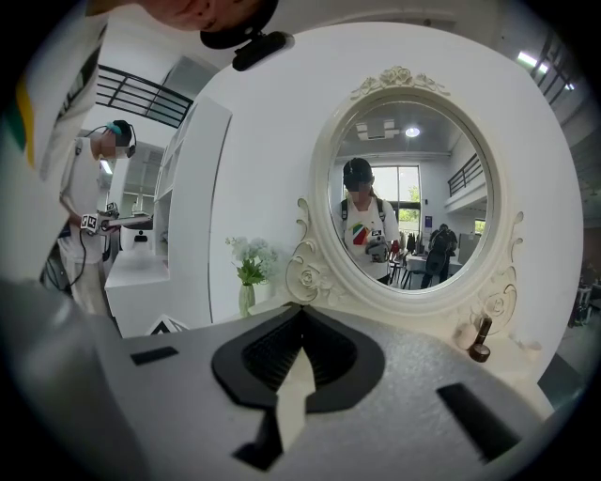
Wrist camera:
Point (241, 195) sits 62.1 centimetres from the camera.
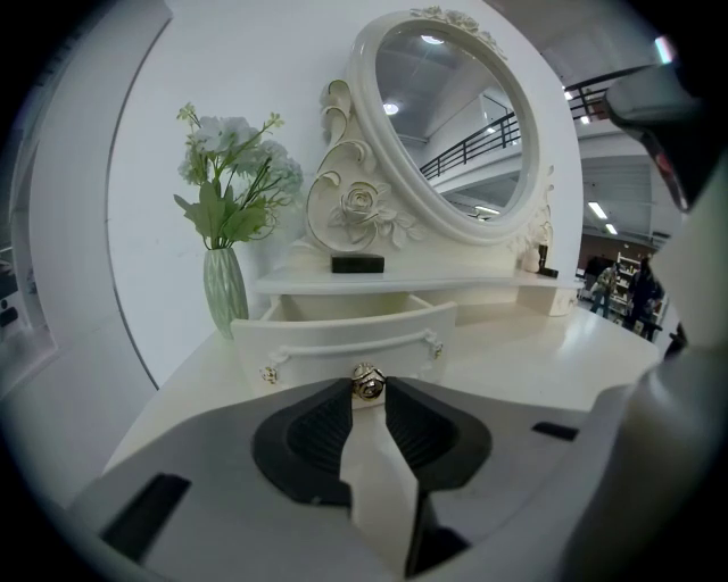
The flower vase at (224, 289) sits 18.0 centimetres from the camera.
